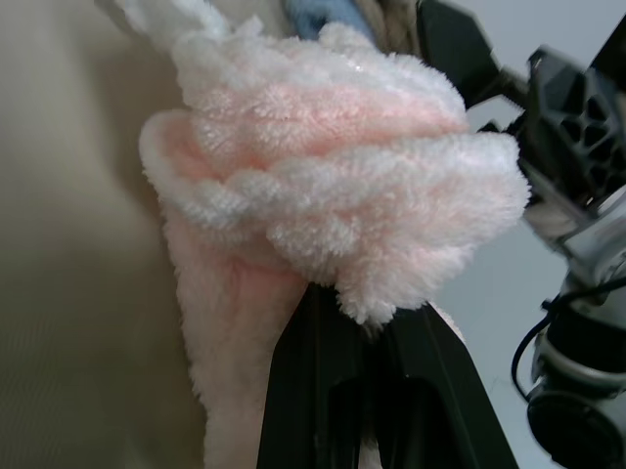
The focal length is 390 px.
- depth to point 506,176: 0.067 meters
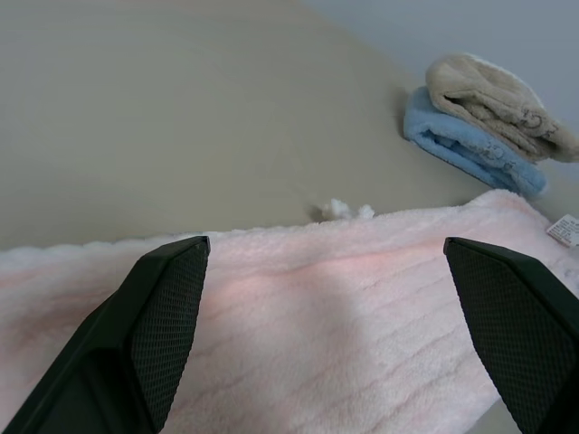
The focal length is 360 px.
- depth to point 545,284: 0.070 meters
